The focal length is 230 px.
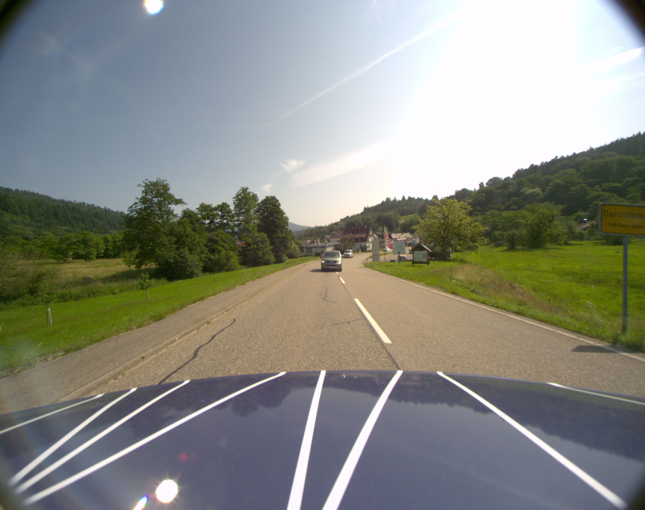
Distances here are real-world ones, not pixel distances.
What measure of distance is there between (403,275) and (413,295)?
7025 mm

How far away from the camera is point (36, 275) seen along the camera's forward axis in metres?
25.3

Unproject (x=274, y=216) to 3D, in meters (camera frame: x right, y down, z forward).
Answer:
(-15.11, -12.48, 68.83)

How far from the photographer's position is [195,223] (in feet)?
166

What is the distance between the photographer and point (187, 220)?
42914 millimetres

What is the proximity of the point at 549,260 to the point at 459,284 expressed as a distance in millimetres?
32786

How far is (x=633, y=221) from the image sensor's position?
15.0ft

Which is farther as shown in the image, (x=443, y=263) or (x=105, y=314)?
(x=443, y=263)

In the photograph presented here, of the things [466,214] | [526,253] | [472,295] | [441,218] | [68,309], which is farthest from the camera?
[526,253]

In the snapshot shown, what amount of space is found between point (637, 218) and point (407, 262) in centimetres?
2521

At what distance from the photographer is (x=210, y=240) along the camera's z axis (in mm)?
51603

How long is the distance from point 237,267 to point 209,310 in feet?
162

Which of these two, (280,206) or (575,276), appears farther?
(280,206)

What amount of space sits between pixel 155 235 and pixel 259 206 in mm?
32865

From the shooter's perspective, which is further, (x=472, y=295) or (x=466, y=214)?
(x=466, y=214)

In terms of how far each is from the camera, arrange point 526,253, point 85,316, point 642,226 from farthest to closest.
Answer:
point 526,253 → point 85,316 → point 642,226

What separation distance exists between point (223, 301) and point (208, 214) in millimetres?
52130

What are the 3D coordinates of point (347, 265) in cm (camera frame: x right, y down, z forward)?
(323, 105, 3163)

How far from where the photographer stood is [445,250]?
35708 mm

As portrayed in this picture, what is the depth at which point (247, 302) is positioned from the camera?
8.04m

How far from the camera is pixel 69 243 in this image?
234 ft

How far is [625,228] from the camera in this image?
4.55m

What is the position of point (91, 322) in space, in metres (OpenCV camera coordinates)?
(-14.18, 3.98, 13.83)
